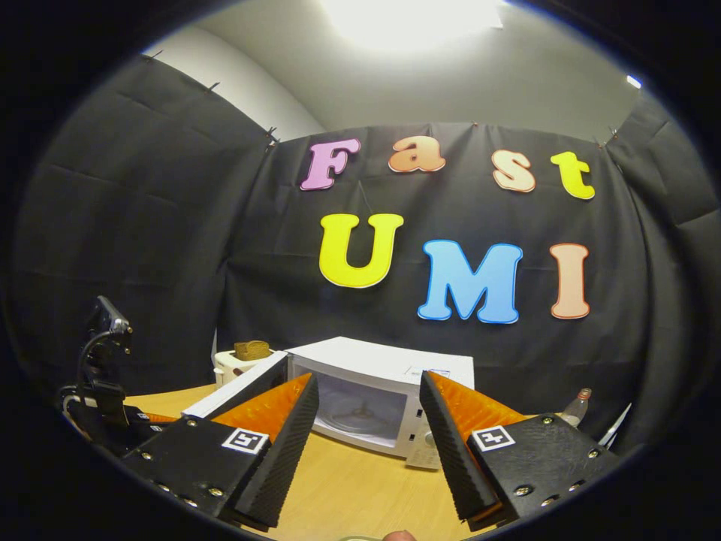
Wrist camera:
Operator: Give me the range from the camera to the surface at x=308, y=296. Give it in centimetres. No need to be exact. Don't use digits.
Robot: ninety-five centimetres
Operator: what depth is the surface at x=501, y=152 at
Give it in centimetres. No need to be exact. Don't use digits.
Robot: seventy-seven centimetres
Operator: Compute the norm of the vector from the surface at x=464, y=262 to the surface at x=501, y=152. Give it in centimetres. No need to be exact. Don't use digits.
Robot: fifty-eight centimetres
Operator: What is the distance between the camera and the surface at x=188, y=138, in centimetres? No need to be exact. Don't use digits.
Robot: eighty-five centimetres
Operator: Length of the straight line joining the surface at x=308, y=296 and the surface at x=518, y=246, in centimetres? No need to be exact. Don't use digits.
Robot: eighty-two centimetres
